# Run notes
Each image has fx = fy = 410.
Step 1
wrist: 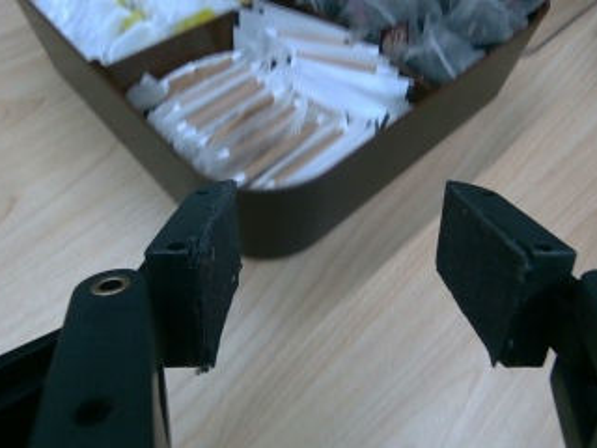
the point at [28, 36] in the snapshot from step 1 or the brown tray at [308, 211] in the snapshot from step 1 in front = brown tray at [308, 211] in the snapshot from step 1
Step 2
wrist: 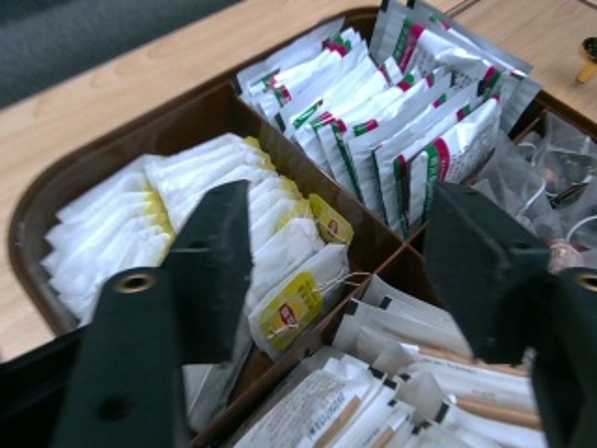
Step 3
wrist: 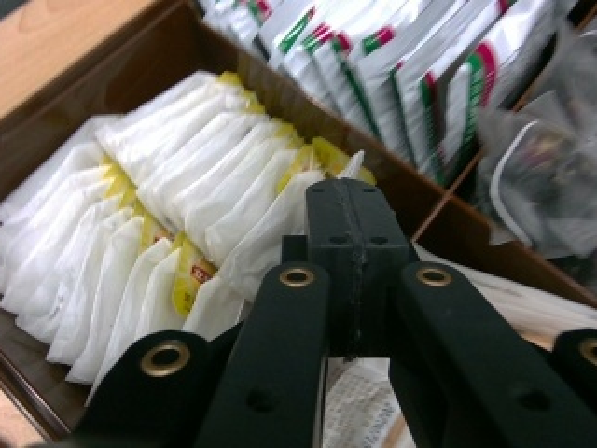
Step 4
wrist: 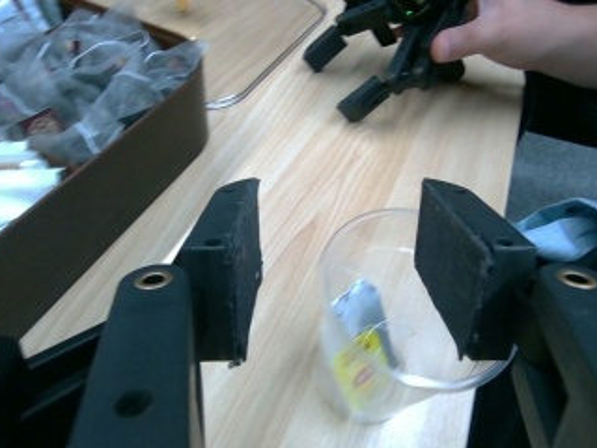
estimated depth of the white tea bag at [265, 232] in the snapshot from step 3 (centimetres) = 15
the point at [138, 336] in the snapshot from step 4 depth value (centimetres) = 6
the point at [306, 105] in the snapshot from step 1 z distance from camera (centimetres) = 20
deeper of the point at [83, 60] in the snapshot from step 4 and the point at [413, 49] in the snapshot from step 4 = point at [413, 49] in the snapshot from step 4
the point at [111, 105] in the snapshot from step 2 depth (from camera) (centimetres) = 28
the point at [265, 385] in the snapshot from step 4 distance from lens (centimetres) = 21
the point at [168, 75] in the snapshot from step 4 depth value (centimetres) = 26
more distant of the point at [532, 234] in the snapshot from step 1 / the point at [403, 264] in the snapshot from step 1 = point at [403, 264] in the snapshot from step 1
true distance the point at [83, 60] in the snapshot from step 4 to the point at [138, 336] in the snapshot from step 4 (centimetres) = 26
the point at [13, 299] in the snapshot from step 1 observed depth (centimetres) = 20
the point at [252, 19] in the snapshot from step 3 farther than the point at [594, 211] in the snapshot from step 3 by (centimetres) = 4
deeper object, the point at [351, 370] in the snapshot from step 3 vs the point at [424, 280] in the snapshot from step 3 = point at [351, 370] in the snapshot from step 3
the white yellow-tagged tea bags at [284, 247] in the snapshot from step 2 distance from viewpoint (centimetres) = 20
